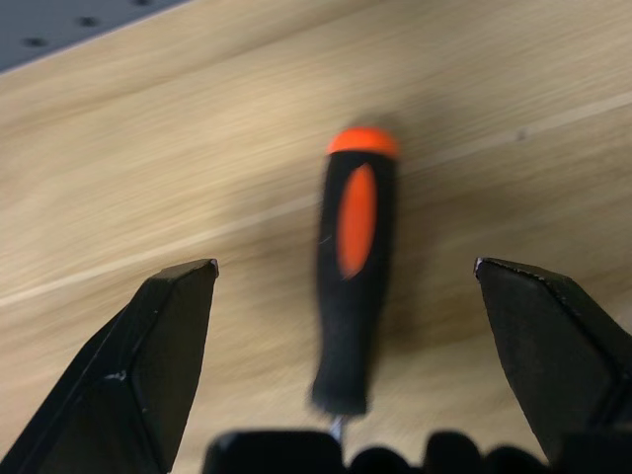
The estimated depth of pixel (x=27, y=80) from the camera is 18.3 cm.
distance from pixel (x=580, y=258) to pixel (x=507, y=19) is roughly 9.1 cm
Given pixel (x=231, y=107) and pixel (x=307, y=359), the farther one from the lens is pixel (x=231, y=107).
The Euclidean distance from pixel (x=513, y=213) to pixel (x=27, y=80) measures 22.1 cm.
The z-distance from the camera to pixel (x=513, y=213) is 13.1 cm.
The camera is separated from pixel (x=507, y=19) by 14.2 cm.
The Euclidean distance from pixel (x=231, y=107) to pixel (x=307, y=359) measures 10.4 cm.
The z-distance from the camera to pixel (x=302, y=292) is 14.0 cm.
